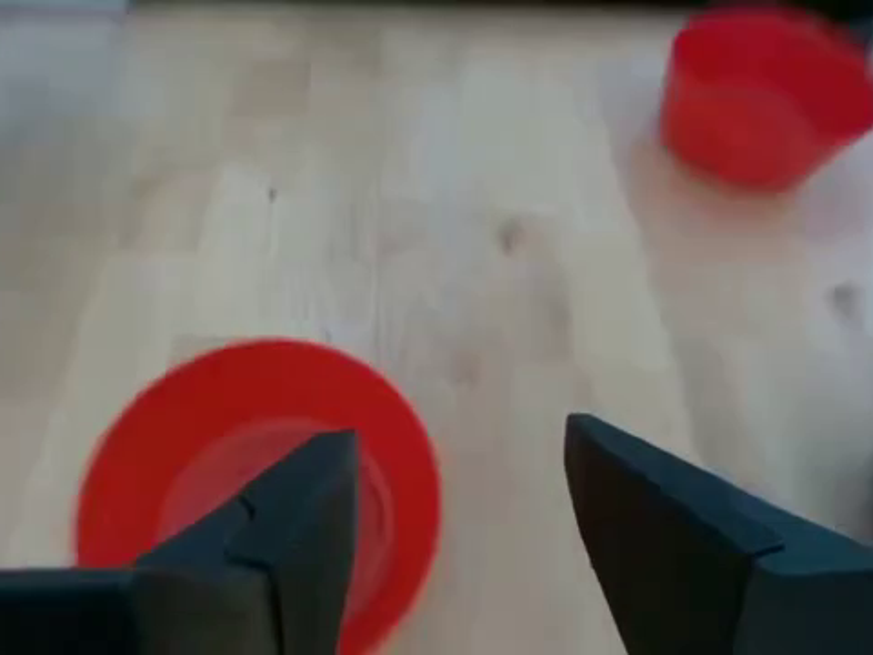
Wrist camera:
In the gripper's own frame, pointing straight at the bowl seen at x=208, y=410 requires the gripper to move down.
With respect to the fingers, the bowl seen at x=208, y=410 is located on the left.
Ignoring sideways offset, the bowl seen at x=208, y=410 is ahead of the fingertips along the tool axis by 0.113 m.
